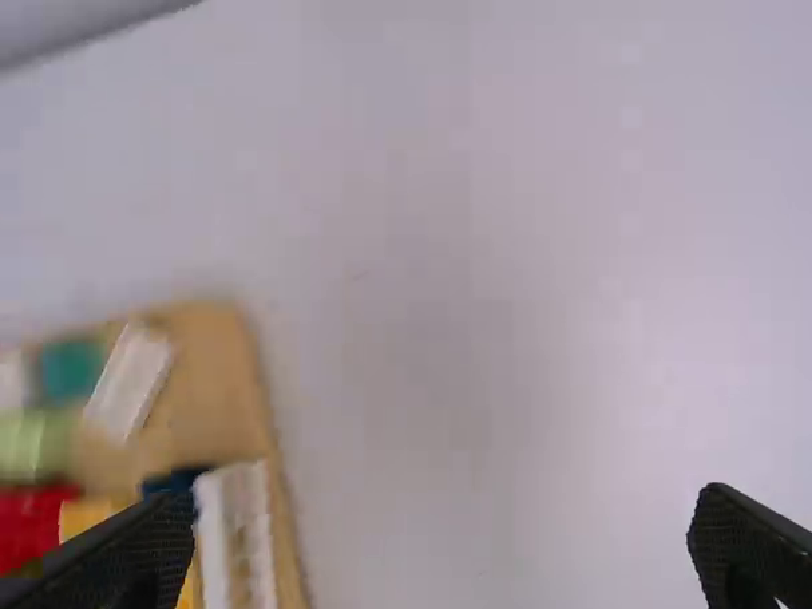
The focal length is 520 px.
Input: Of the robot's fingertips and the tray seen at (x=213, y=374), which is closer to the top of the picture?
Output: The tray seen at (x=213, y=374).
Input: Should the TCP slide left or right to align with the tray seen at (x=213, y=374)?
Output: Left.
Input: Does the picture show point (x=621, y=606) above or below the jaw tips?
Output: Below.
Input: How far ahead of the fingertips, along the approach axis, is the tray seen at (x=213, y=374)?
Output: Around 18.4 cm.
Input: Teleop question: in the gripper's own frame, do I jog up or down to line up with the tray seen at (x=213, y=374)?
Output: Down.
